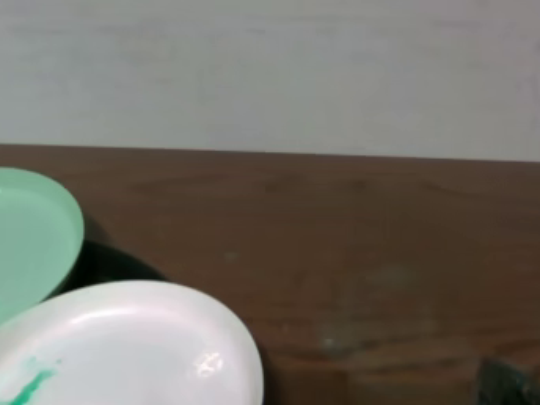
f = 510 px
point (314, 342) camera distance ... 34.6 cm
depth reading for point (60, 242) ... 38.7 cm
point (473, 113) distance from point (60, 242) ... 45.3 cm
